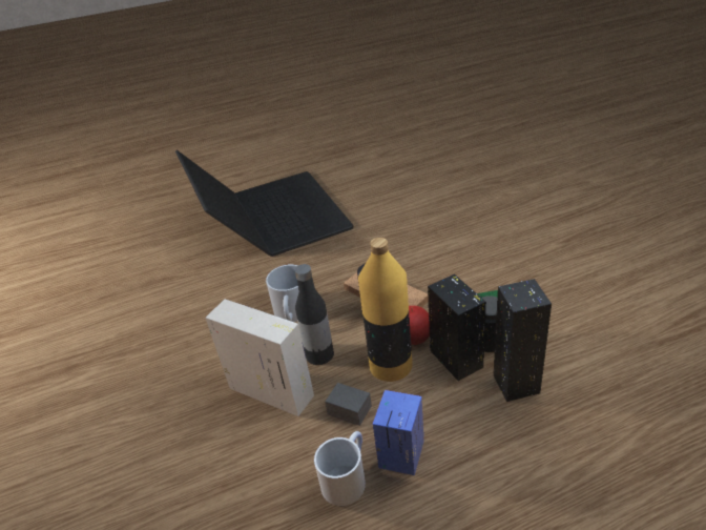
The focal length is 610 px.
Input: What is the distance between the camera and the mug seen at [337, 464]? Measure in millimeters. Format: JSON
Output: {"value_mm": 1070}
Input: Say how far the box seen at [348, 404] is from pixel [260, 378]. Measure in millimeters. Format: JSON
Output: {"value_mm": 173}
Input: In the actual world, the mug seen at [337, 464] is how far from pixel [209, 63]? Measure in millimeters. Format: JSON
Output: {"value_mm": 2203}
